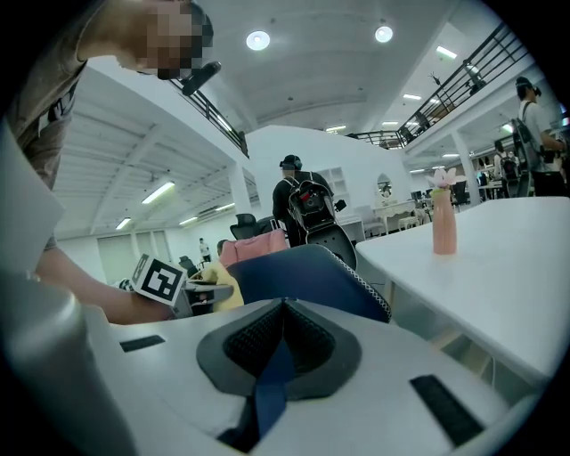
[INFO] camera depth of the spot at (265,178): 3.2 meters
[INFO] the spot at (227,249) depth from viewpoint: 1.3 meters
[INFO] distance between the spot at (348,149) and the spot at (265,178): 2.2 meters
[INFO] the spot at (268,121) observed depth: 5.3 meters
